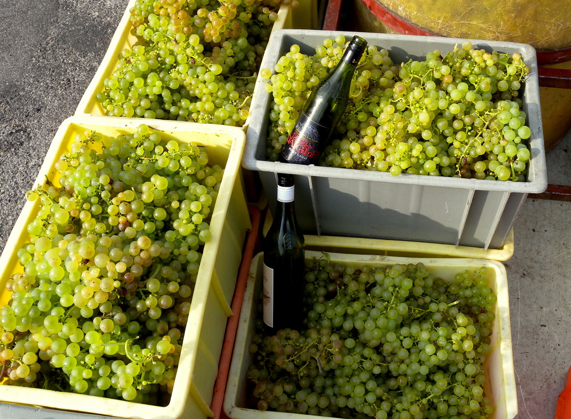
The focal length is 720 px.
Where along the depth axis is point (447, 29), counting from the camera (m)? Roughly is fine. Tell me briefly. Answer: 1.4 meters.
what depth is the white wine label near (268, 295) at
(Unit: m) Roughly is fine. Tell me briefly. Answer: It's roughly 1.3 meters from the lens.
At what distance from the camera does the dark wine bottle near (284, 262) appear (m)? Roughly is fine. Tell me briefly. Answer: It's about 1.3 meters away.
